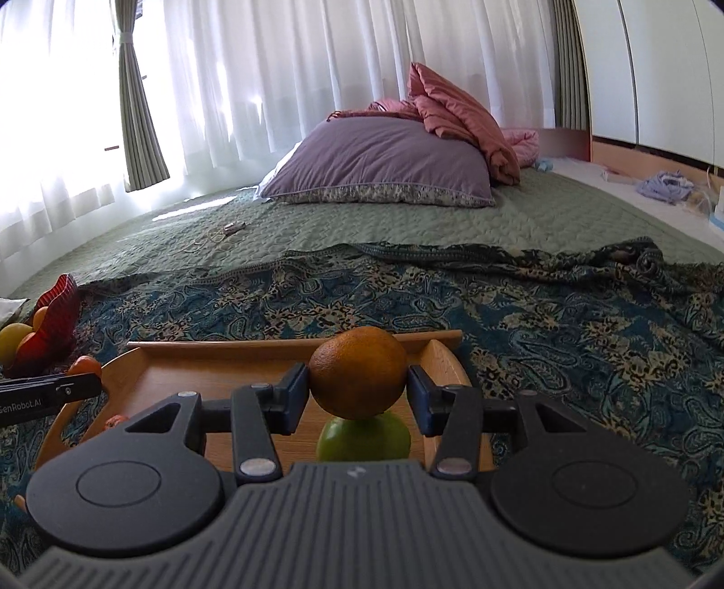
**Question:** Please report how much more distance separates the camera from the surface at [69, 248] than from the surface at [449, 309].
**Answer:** Approx. 71.4 centimeters

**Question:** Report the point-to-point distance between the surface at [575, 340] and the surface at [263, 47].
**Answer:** Approx. 168.0 centimeters

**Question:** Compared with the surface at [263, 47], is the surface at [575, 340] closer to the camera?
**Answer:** Yep

